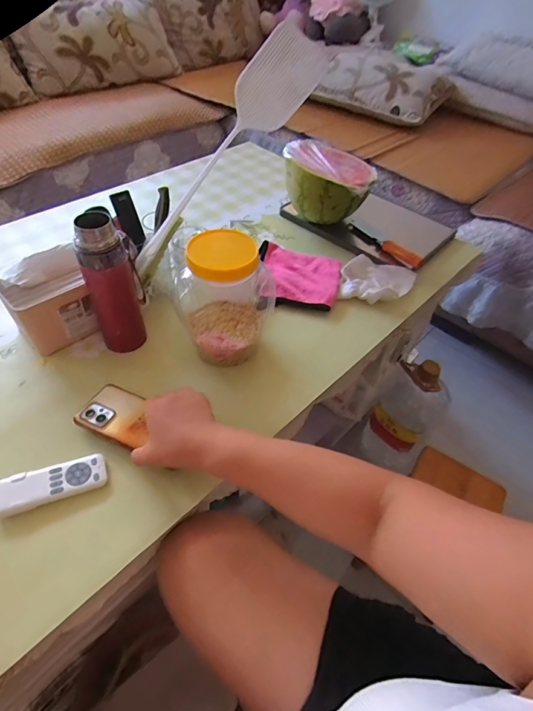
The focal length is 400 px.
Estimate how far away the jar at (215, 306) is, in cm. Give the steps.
Edges: (222, 228), (222, 366)
Physical size ~ 20.6 cm
Size in pixels = 366 - 228 = 138 px
Distance from the camera = focal length * physical size / size in pixels = 400 * 20.6 / 138 = 59.7 cm
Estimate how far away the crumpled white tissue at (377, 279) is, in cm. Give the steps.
Edges: (341, 271), (414, 283)
Physical size ~ 14.6 cm
Size in pixels = sqrt((414 - 341)**2 + (283 - 271)**2) = 74 px
Distance from the camera = focal length * physical size / size in pixels = 400 * 14.6 / 74 = 78.9 cm
